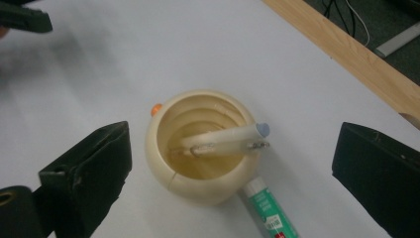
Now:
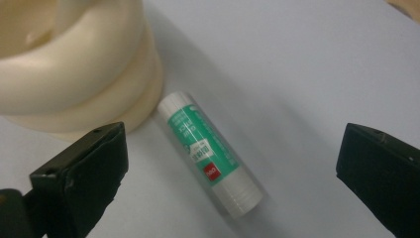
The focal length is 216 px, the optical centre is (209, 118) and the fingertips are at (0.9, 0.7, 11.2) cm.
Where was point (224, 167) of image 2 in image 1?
[290, 236]
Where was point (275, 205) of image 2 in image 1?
out of view
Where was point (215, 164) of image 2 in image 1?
[284, 233]
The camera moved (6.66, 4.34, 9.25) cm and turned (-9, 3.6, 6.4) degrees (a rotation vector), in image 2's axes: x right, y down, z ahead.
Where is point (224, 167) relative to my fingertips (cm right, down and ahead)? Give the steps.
Match in image 1: (290, 236)
Lens distortion: small
Without the rotation = (290, 236) rotated by (9, -3.6, -6.4) degrees = (280, 185)
Disparity in x = 280 − 224 = 56 px
Pixels from centre = 280 − 209 = 71 px
Depth = (focal length × move right − pixels from centre × move ahead) ÷ disparity = (216 × 6.66 − 71 × 9.25) ÷ 56 = (1438.56 − 656.75) ÷ 56 = 781.81 ÷ 56 = 14.0 cm
Right of the camera = (x − centre x) × depth ÷ focal length = (224 − 209) × 14.0 ÷ 216 = 1.0 cm
Down from the camera = (y − centre y) × depth ÷ focal length = (167 − 118) × 14.0 ÷ 216 = 3.2 cm
From the fingertips = (right, down, depth) − fingertips = (1.0, 3.2, 14.0) − (0.9, 0.7, 11.2) = (0.1, 2.5, 2.8) cm
Between the fingers? no
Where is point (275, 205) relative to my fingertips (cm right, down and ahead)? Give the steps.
Match in image 1: out of view, so can't triangulate
Depth ≈ 15.8 cm
Right of the camera = (x − centre x) × depth ÷ focal length = (275 − 209) × 15.8 ÷ 216 = 4.8 cm
Down from the camera = (y − centre y) × depth ÷ focal length = (205 − 118) × 15.8 ÷ 216 = 6.4 cm
From the fingertips = (right, down, depth) − fingertips = (4.8, 6.4, 15.8) − (0.9, 0.7, 11.2) = (3.9, 5.7, 4.6) cm
Between the fingers? no
